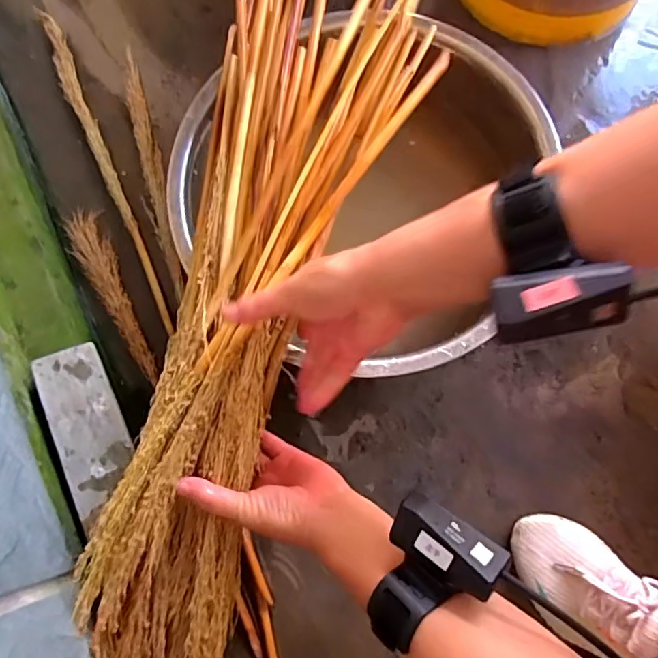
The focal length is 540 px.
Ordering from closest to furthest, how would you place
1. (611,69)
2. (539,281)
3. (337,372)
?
(539,281) < (337,372) < (611,69)

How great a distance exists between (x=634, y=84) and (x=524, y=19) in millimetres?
163

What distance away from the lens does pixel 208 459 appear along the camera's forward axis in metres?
0.416

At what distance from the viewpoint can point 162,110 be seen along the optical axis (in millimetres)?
699

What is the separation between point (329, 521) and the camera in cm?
38.6

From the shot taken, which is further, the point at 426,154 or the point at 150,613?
the point at 426,154

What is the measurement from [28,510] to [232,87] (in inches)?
15.88

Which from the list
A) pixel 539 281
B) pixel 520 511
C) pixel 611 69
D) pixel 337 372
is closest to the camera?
pixel 539 281

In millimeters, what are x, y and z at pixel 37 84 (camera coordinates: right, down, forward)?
(-368, -306, 713)

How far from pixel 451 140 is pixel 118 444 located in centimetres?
47.6

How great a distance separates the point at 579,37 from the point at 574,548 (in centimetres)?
62.2

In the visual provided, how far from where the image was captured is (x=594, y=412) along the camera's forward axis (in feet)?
1.954

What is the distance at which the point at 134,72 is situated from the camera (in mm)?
705

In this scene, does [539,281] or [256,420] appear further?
[256,420]

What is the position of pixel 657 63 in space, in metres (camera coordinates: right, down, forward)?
(0.420, -0.335, 0.702)

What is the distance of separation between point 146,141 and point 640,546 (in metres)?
0.732

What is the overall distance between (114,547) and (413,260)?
0.993 feet

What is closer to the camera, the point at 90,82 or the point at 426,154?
the point at 426,154

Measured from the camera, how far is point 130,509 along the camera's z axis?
15.73 inches

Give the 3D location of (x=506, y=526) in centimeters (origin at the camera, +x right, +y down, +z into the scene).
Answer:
(19.4, 21.8, 57.5)

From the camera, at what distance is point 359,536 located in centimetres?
37.2

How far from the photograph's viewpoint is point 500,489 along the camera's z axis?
58.0cm

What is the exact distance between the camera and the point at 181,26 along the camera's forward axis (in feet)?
2.379
